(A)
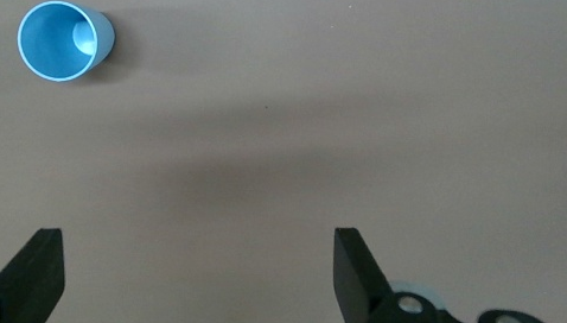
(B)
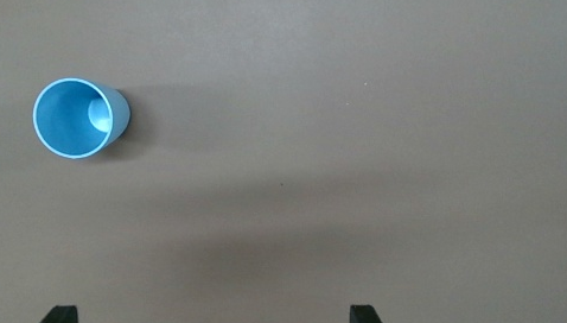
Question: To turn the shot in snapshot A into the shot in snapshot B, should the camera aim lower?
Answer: no

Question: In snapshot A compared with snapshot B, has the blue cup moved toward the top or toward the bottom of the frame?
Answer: toward the top

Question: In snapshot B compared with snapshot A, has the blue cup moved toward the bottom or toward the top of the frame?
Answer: toward the bottom

